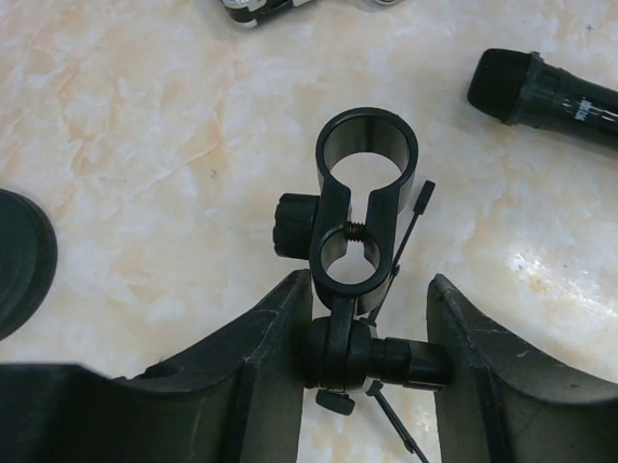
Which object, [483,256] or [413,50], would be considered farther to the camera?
[413,50]

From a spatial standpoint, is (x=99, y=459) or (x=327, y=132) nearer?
(x=99, y=459)

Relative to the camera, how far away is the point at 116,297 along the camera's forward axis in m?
0.322

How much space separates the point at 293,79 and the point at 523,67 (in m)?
0.163

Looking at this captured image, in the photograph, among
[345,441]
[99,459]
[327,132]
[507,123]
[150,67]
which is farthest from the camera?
[150,67]

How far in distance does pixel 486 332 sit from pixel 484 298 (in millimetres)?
214

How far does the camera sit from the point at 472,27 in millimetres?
345

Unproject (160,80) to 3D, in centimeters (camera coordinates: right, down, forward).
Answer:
(-11.0, -11.4, 36.4)

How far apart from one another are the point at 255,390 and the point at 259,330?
35 millimetres

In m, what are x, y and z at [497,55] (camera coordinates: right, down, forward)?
(0.123, -0.115, 0.289)

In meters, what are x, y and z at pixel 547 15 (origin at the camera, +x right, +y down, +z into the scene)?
(0.185, -0.169, 0.340)

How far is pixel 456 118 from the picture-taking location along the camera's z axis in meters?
0.326

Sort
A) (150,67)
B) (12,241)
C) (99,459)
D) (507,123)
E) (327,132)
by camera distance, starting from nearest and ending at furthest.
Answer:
(99,459)
(327,132)
(507,123)
(12,241)
(150,67)

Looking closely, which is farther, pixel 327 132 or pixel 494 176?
pixel 494 176

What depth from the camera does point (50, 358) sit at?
1.039ft

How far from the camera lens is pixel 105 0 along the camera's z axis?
0.392 metres

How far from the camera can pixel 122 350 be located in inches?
12.28

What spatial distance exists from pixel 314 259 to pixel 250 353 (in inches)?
1.42

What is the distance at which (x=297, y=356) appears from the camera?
0.277 ft

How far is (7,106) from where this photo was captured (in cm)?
37.4

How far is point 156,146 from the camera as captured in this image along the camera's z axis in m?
0.350

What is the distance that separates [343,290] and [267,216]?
0.702 ft

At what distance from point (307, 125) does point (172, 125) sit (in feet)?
0.323
